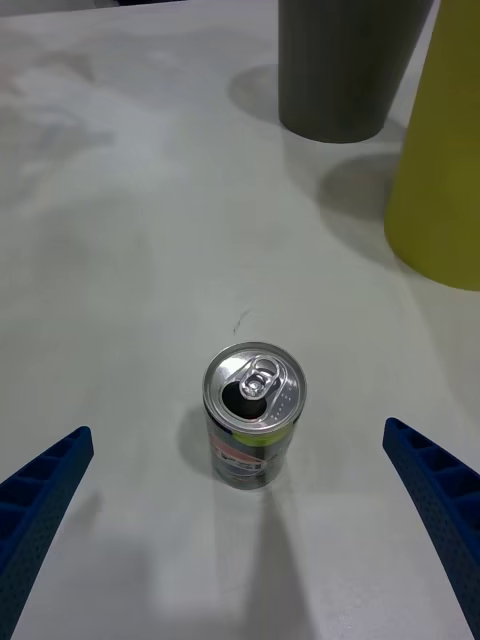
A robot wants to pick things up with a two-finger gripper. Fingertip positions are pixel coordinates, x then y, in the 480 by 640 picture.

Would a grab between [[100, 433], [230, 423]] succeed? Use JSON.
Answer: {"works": false, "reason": "finger_hits_object"}

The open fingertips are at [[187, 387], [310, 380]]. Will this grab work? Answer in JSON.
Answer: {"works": true}

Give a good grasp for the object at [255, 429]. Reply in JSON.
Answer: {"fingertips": [[187, 400], [317, 419]]}

